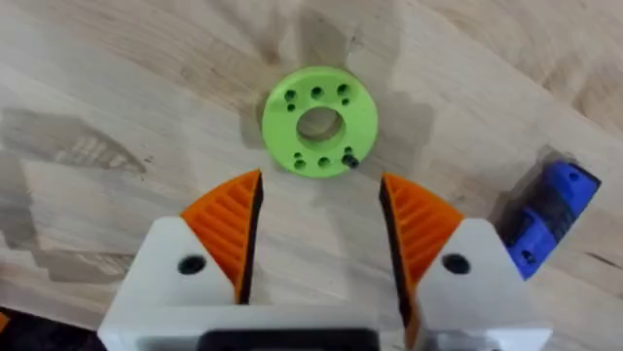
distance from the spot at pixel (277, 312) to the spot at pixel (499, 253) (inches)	3.0
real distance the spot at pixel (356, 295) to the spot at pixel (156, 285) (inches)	10.2
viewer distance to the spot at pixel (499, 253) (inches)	4.7
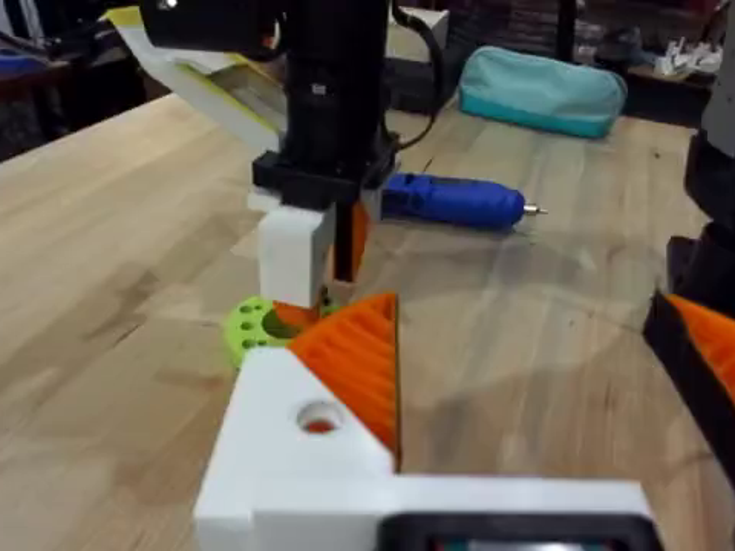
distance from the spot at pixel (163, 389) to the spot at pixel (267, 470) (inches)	12.1
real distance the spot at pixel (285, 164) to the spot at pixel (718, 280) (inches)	12.5
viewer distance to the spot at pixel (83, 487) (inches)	12.4
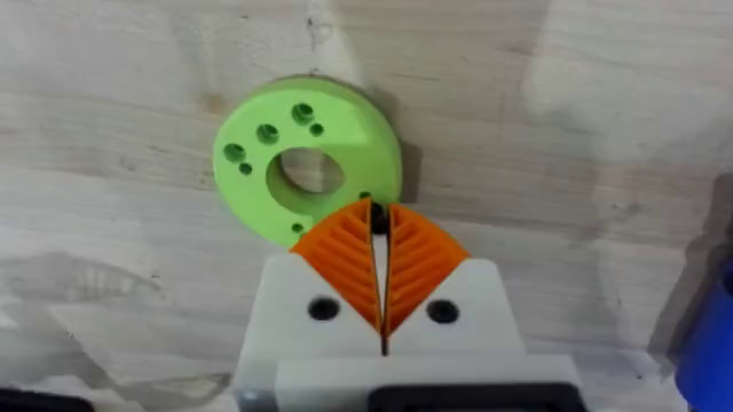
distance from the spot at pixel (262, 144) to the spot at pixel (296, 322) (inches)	3.7
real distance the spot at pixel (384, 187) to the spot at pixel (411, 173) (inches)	0.6
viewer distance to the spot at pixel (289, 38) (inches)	5.7
